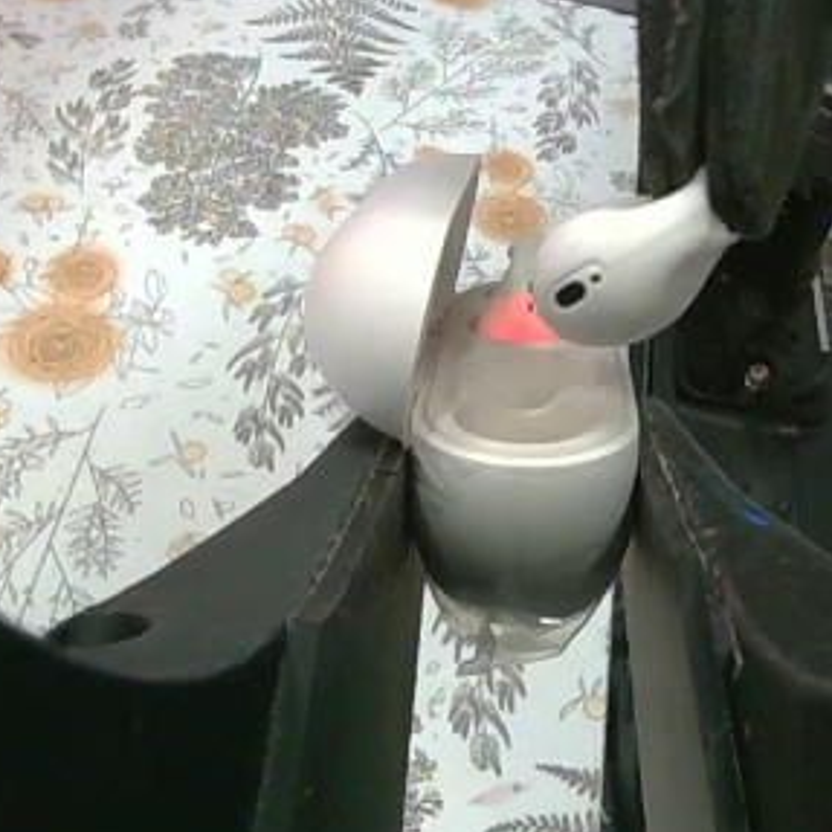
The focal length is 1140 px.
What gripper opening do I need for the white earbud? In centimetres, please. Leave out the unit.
1.9

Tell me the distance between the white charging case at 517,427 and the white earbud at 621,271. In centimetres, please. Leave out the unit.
1.9

